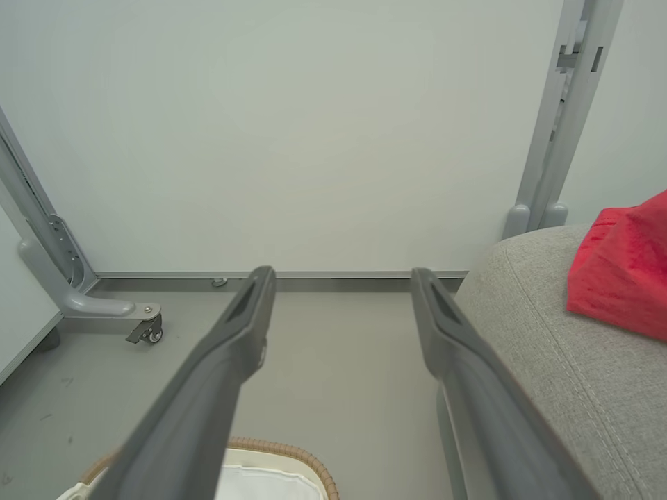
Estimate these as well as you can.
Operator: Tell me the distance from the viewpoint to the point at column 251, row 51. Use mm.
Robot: 530mm
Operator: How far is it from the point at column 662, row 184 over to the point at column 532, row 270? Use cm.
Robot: 49.9cm
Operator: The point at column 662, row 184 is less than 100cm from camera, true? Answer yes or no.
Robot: Yes
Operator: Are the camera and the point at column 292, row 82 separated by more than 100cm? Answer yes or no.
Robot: No
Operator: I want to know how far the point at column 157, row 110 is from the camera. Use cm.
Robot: 59.0cm
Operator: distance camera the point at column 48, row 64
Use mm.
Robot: 552mm
